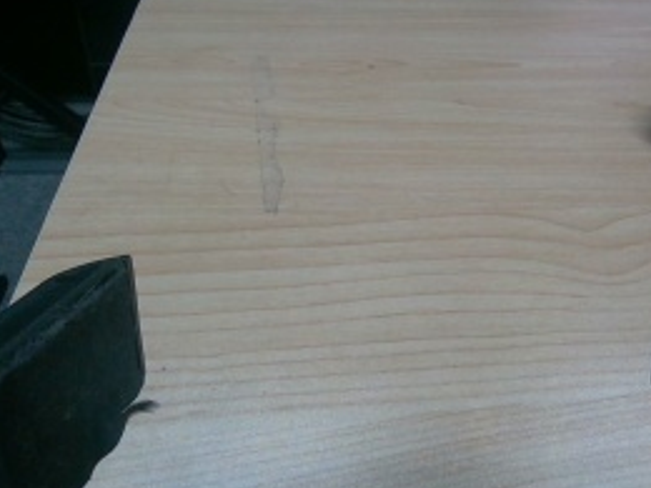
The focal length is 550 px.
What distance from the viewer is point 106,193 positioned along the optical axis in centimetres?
21.3

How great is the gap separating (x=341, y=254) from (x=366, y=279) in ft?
0.048

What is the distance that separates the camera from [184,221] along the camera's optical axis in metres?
0.202

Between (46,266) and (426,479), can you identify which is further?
(46,266)

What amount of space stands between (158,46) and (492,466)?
298 millimetres

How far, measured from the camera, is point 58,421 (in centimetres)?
6.7

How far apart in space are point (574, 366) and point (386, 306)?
5.9cm

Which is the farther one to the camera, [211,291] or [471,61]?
[471,61]

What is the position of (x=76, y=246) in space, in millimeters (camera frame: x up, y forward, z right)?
(-1, 189, -85)

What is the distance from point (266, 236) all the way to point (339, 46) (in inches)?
7.59

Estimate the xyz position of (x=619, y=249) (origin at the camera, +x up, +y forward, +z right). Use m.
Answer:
(-0.002, 0.199, 0.110)

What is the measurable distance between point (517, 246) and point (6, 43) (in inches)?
59.63

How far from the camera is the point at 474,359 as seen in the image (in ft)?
0.514

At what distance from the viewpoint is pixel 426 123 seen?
26.9 cm

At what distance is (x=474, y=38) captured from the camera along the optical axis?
0.367 meters

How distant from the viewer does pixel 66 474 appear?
0.068 metres

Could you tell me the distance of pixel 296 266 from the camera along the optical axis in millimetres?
185

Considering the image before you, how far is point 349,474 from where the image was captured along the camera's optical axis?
12.9 centimetres

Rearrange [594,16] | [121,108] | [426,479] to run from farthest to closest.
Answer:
[594,16] → [121,108] → [426,479]

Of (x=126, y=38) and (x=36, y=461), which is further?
(x=126, y=38)

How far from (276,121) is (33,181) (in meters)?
1.169

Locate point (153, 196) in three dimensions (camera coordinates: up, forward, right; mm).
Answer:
(18, 213, -66)

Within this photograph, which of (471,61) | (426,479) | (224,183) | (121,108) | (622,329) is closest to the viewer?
(426,479)
